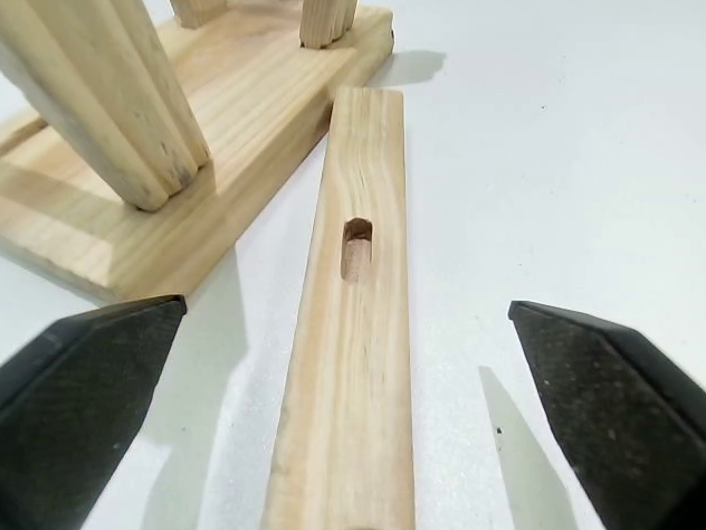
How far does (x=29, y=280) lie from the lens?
13.7cm

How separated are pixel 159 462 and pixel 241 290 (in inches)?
2.43

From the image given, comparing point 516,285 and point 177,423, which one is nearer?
point 177,423

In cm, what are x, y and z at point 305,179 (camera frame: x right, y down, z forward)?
(-2.4, -4.2, 17.1)

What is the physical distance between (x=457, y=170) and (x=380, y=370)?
0.407 feet

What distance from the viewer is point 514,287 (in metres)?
0.132

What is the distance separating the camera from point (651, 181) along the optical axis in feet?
0.548

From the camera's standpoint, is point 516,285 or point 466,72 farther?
point 466,72

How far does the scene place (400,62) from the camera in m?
0.241

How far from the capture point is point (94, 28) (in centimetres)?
9.0

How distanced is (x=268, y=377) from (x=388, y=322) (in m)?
0.047

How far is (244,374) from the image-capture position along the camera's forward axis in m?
0.113

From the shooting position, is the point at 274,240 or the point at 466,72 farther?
the point at 466,72

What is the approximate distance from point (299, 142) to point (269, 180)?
0.029 meters

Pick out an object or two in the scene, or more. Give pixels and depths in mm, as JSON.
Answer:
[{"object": "leg", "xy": [349, 365], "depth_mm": 85}]

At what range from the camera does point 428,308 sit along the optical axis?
128 millimetres

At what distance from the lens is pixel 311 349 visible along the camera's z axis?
0.088 metres

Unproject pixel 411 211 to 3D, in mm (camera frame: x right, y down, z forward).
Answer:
(27, -24, 157)
